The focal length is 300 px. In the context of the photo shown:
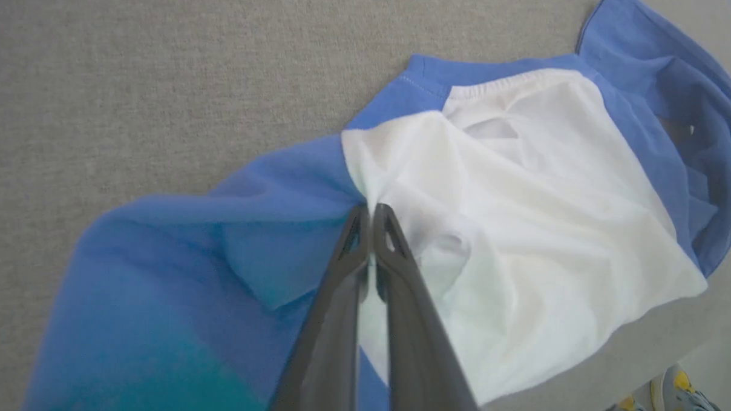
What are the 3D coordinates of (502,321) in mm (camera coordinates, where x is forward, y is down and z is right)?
(141, 55, 65)

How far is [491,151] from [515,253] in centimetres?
5.8

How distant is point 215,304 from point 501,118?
18.8 cm

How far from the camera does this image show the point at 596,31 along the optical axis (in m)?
0.23

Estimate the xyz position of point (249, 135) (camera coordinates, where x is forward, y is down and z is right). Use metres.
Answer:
(0.147, -0.036, -0.059)

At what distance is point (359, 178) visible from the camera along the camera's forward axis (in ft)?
0.40

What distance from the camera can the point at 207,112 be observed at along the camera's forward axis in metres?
0.14

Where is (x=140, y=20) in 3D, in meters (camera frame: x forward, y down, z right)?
(0.138, -0.094, -0.114)

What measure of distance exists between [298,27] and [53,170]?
138 mm

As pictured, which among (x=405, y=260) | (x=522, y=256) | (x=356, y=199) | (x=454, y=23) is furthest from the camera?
(x=454, y=23)

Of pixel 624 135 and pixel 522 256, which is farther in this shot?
pixel 624 135

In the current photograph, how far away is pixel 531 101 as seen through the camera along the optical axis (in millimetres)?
189

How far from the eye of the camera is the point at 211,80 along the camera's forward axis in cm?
14.4

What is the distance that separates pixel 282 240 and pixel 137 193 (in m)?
0.07

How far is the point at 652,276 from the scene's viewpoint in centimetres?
19.1

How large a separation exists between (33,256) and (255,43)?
14.3cm

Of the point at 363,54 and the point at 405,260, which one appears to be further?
the point at 363,54

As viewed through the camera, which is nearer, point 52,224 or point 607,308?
point 52,224

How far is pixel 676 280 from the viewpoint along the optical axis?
19.4 centimetres

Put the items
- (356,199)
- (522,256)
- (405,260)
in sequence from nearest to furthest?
(405,260) < (356,199) < (522,256)

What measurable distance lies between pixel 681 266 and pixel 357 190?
235mm

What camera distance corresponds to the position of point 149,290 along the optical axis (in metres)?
0.12

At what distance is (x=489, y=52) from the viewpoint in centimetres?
19.7
